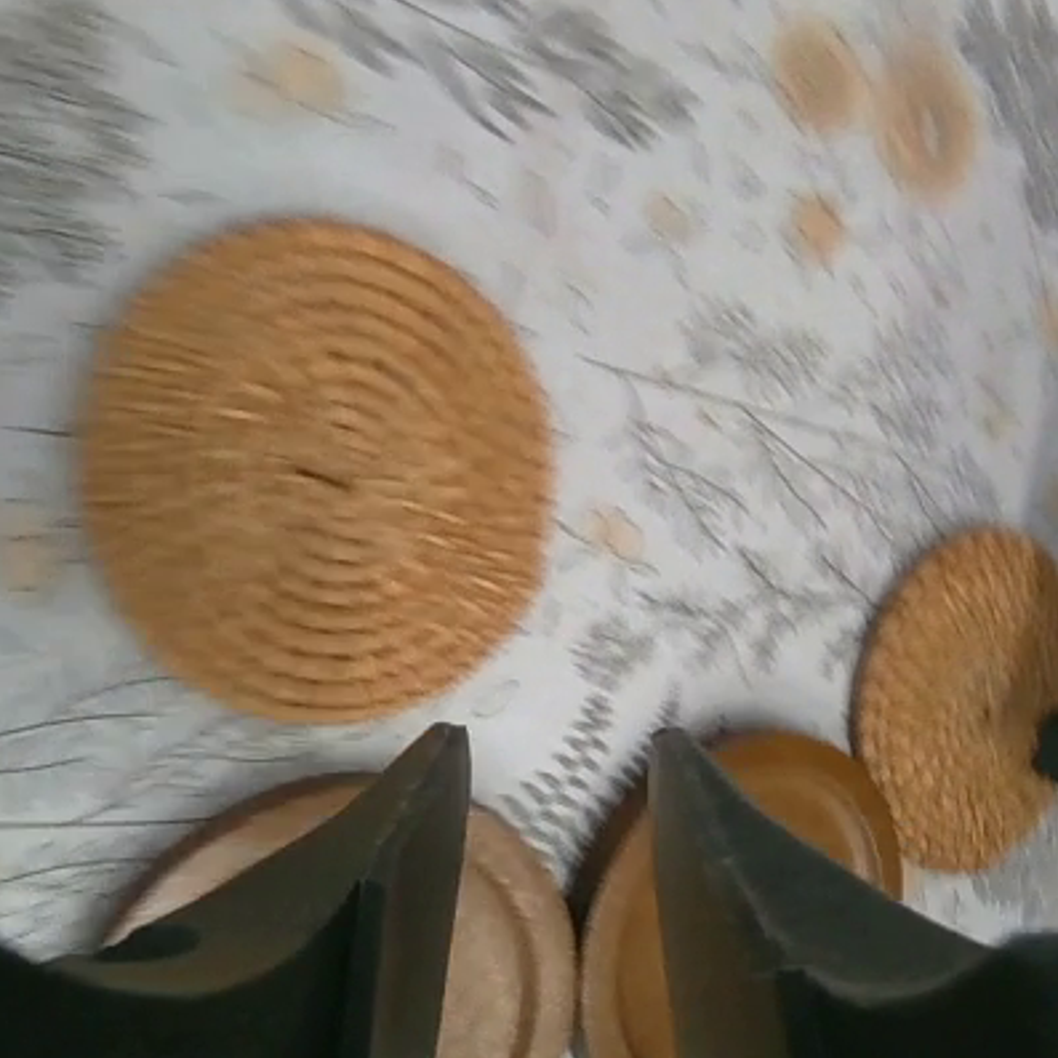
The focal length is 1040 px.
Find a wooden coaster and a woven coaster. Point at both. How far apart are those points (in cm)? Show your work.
Wooden coaster: pixel (505, 1035), depth ≈ 23.5 cm
Woven coaster: pixel (315, 435), depth ≈ 20.8 cm
Offset in the image plane ≈ 13.6 cm
Depth offset = 23.5 - 20.8 = 2.7 cm
Total distance = sqrt(offset in the image plane^2 + depth offset^2) = sqrt(13.6^2 + 2.7^2) = 13.9 cm
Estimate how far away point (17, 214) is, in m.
0.177
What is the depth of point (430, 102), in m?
0.214
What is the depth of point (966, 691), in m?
0.312
